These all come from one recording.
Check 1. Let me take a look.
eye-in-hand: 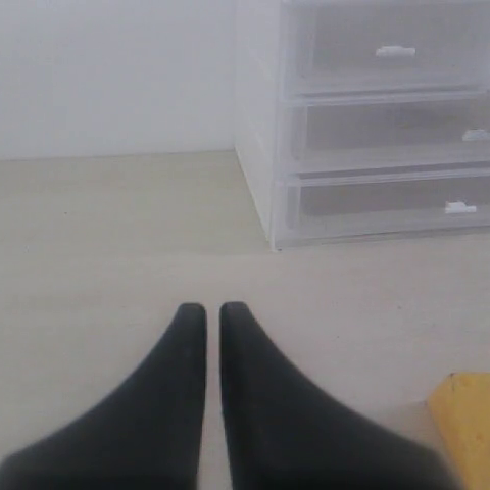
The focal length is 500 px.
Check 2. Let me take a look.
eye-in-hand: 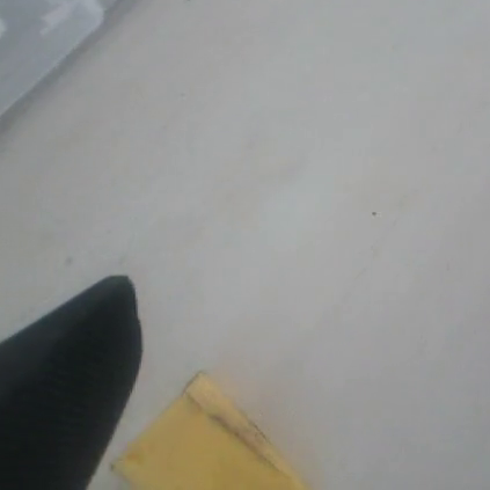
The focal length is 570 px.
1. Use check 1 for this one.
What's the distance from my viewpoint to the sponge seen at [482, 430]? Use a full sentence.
The camera sees the sponge seen at [482, 430] at a depth of 27.9 centimetres.
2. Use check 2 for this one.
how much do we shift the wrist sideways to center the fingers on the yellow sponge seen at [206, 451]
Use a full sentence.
The lateral move that lines the hand up with the yellow sponge seen at [206, 451] is 4.5 centimetres to the left.
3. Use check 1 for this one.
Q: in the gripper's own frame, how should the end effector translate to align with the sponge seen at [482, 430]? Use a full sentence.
The in-plane displacement between the gripper axis and the sponge seen at [482, 430] amounts to 14.6 centimetres to the right and 13.3 centimetres down.
